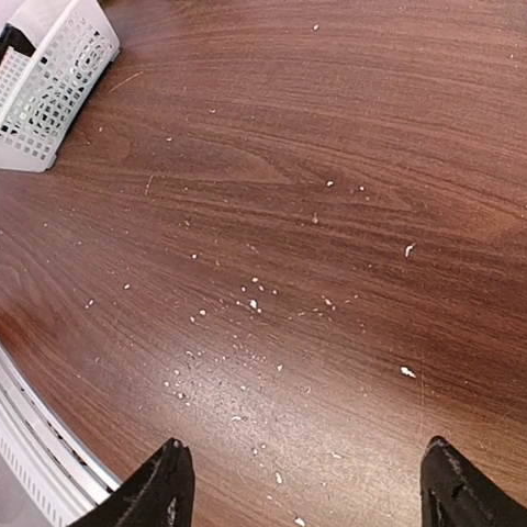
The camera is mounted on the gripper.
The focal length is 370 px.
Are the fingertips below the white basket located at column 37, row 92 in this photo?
yes
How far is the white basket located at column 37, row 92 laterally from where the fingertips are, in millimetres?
left by 282
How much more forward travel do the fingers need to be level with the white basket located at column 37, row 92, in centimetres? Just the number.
28.6
